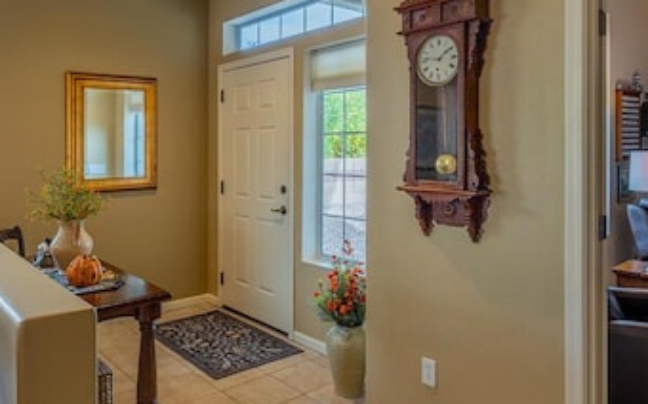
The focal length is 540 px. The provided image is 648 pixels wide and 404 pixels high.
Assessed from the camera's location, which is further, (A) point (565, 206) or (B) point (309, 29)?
(B) point (309, 29)

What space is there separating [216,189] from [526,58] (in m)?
3.16

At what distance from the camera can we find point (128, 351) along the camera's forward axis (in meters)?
3.74

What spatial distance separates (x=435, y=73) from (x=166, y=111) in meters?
2.79

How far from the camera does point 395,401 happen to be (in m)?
2.59

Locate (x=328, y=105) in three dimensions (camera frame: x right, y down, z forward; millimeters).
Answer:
(22, -679, 3779)

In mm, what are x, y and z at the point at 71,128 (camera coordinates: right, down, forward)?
(-1893, -549, 3883)

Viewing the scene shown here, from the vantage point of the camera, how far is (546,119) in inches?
79.1

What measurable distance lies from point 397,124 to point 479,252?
0.69 meters

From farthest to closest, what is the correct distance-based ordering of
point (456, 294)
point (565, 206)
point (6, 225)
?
point (6, 225) > point (456, 294) > point (565, 206)

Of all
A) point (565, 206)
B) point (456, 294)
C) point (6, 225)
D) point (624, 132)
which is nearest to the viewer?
point (565, 206)

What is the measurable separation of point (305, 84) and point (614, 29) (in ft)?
8.61

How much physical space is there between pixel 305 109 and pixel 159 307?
6.49 ft

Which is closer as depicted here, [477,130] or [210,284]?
[477,130]

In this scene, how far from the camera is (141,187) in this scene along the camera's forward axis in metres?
4.29

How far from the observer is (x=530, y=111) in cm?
205

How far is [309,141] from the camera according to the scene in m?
3.84

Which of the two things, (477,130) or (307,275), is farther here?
(307,275)

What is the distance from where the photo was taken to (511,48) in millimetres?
2099

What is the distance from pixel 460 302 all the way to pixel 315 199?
1751 millimetres

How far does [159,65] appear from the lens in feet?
14.2

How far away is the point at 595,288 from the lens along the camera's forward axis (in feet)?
6.45

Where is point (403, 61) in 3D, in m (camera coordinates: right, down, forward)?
(0.35, -0.64, 2.47)
